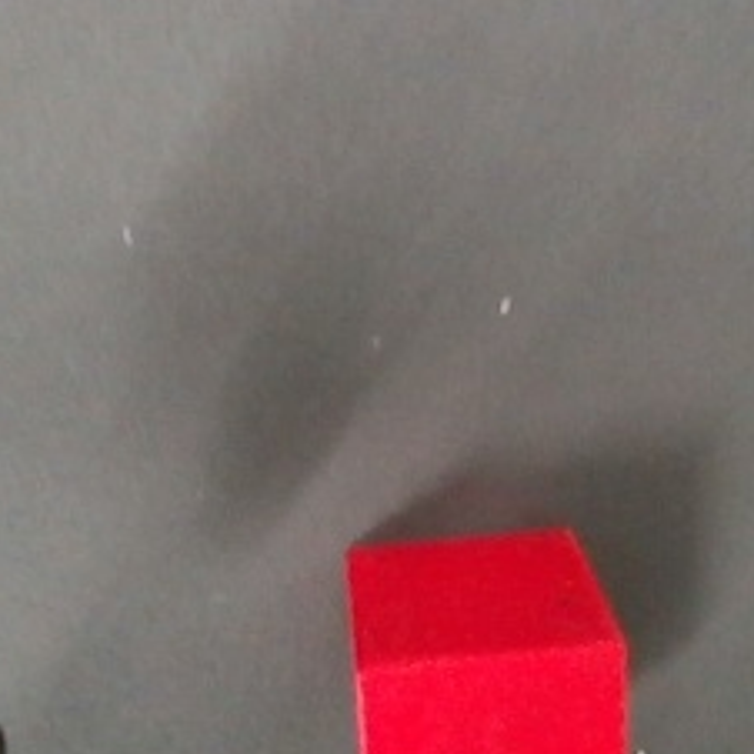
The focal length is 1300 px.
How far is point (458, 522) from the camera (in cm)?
19.6
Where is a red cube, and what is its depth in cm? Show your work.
Location: (492, 665)
Edge pixels: (357, 721), (624, 703)
Span in the image = √((624 - 357)² + (721 - 703)²) = 268 px
True span ≈ 3.4 cm
Depth = focal length × true span / span in the image = 1300 × 3.4 / 268 = 16.5 cm
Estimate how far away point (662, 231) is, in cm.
18.8
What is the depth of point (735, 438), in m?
0.20
